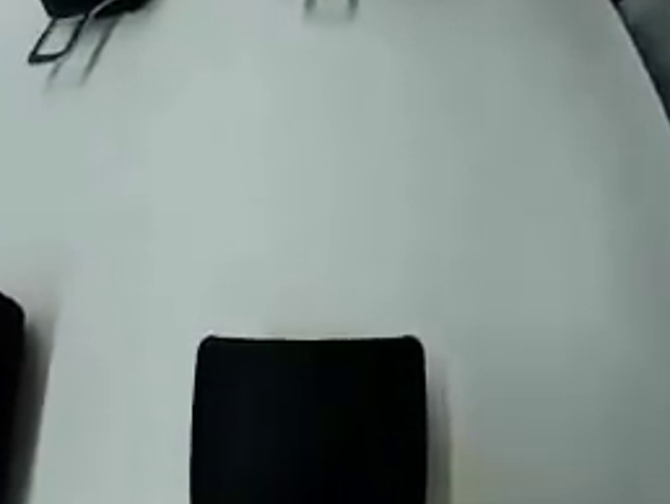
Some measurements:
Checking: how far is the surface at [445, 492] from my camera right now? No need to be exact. Approximately 0.12 m.
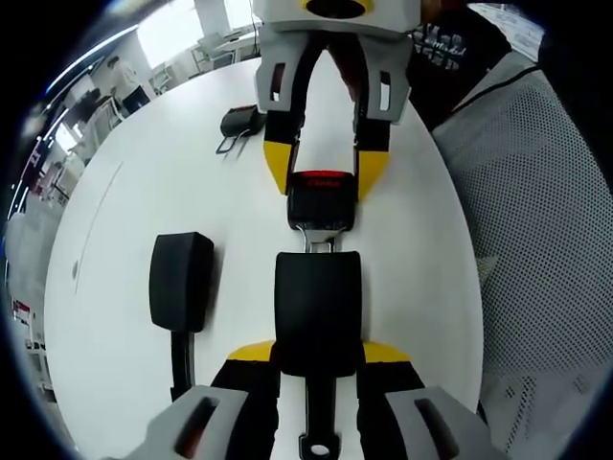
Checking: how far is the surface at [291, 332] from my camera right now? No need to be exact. Approximately 0.10 m.
